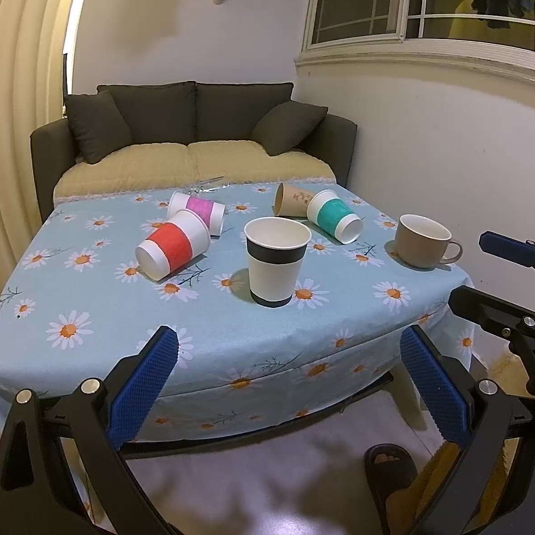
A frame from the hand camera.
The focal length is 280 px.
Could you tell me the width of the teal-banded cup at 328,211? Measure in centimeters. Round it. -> Roughly 6 cm.
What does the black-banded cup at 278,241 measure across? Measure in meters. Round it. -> 0.06 m, roughly.
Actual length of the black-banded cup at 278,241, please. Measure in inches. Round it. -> It comes to about 4 in.
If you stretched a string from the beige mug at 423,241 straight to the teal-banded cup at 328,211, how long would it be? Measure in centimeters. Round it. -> It comes to 18 cm.
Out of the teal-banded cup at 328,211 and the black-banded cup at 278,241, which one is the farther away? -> the teal-banded cup
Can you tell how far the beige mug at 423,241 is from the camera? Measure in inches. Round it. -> Its depth is about 16 in.
